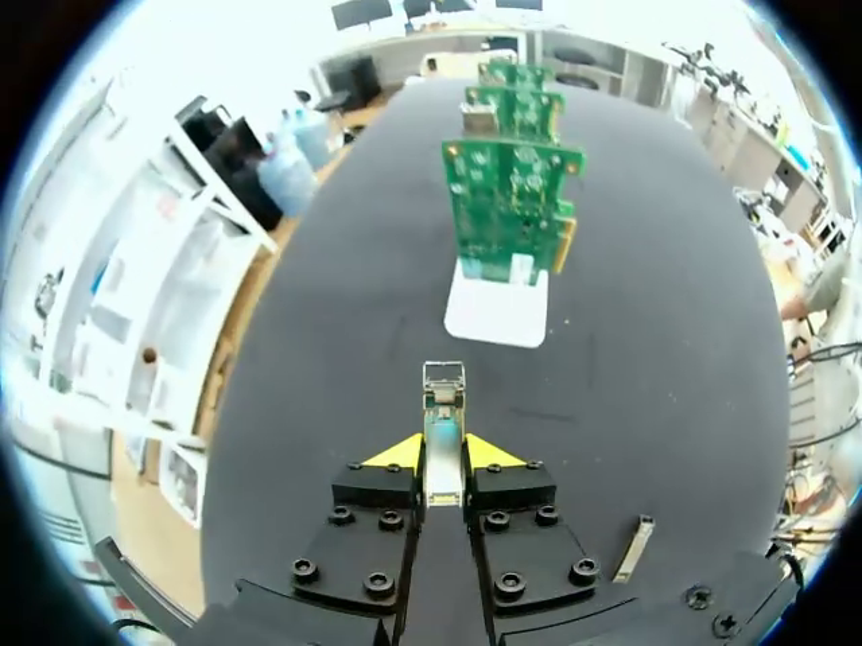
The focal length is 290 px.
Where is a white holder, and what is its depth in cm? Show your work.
Pixel: (486, 310)
Opposite edges: (448, 298), (546, 310)
Apparent size = √((546 − 448)² + (310 − 298)²) = 99 px
Physical size ≈ 8.3 cm
Depth = focal length × physical size / apparent size = 290 × 8.3 / 99 = 24.3 cm
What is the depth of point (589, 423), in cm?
19.1
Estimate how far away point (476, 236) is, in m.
0.163
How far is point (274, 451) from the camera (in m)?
0.212
